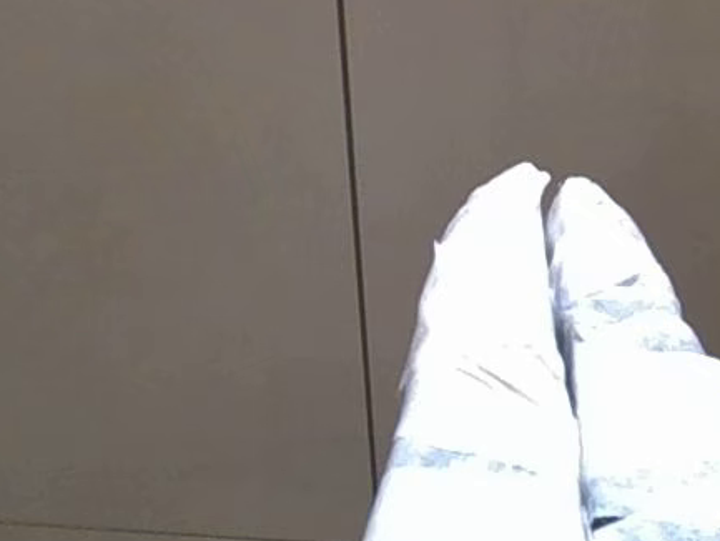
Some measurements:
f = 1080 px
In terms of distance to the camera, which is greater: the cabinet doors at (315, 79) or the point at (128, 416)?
point at (128, 416)

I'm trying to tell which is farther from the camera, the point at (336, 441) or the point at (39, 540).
point at (39, 540)

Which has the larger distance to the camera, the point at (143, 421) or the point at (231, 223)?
point at (143, 421)

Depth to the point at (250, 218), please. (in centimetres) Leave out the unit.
76

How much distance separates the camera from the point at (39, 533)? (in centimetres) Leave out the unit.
101

